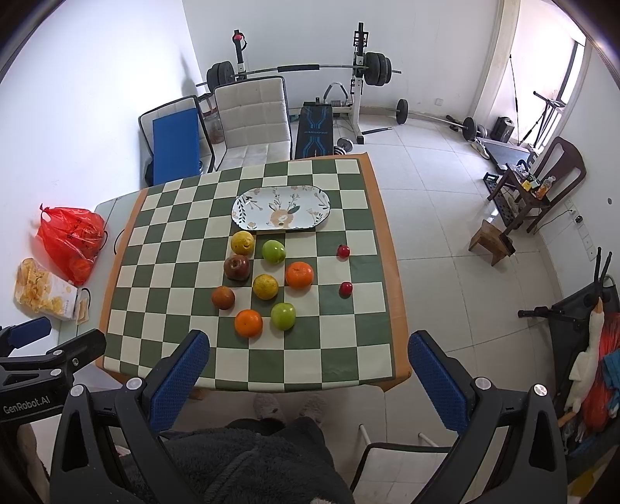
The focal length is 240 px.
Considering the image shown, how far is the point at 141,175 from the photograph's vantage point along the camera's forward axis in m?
1.09

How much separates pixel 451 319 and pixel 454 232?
640 millimetres

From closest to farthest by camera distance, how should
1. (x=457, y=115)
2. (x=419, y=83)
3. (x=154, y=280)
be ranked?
(x=154, y=280) → (x=419, y=83) → (x=457, y=115)

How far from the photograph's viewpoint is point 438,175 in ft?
5.60

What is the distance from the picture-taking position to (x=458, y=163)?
179.3 centimetres

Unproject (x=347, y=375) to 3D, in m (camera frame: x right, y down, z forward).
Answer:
(0.082, 0.235, 0.458)

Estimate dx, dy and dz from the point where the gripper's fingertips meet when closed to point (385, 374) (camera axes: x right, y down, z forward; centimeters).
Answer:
(16.5, 20.2, 32.3)

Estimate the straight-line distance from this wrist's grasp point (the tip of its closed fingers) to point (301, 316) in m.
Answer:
0.40

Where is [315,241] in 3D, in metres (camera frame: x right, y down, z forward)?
(0.019, -0.056, 0.607)

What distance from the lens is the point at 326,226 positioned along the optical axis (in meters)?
0.63

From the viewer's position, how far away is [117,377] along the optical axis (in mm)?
488

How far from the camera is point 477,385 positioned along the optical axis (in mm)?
64

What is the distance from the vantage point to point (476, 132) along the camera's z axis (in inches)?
74.53

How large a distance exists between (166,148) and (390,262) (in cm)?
126.2

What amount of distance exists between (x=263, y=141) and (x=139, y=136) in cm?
78.2

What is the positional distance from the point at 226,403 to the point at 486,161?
10.019ft

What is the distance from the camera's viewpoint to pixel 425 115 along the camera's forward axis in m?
2.06

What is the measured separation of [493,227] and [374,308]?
131.0 cm

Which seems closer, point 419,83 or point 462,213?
point 462,213

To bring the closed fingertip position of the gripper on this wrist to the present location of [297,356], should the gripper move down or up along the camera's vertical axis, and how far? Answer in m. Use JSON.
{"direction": "down", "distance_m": 0.161}

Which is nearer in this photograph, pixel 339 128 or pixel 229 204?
pixel 229 204

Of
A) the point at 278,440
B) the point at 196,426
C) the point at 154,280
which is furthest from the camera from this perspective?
the point at 196,426

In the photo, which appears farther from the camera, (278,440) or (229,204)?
(229,204)

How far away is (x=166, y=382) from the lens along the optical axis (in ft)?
0.23

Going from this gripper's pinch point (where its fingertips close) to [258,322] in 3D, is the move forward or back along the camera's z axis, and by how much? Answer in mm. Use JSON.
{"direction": "forward", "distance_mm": 351}

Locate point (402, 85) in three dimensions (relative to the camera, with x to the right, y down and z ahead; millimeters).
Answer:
(966, -1818, 1802)

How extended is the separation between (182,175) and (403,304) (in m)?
1.22
